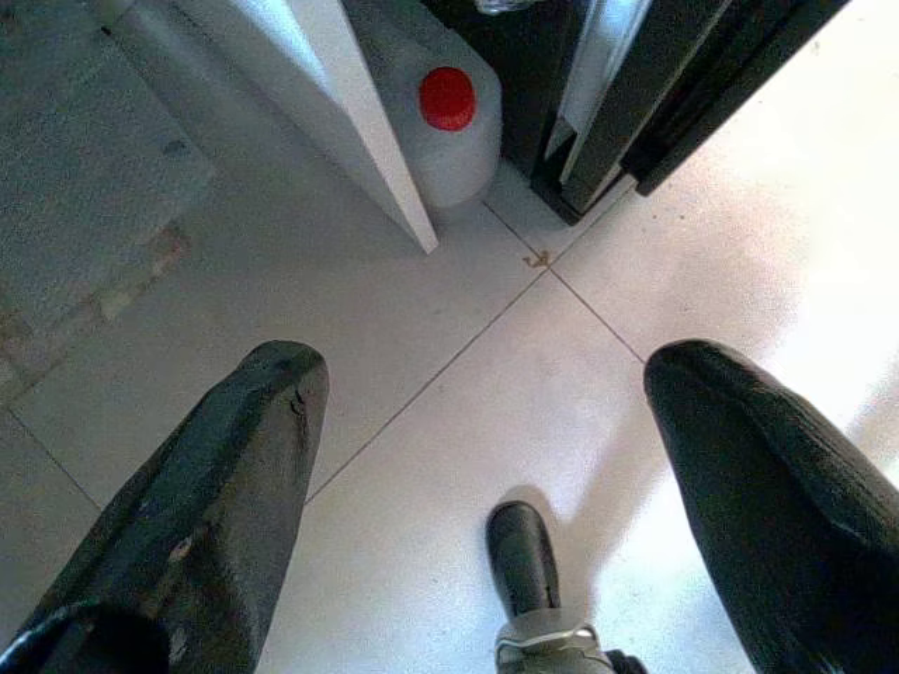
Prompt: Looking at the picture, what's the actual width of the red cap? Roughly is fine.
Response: ~4cm

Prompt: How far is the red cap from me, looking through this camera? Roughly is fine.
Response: ~43cm

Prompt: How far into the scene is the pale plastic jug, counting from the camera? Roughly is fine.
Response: ~44cm

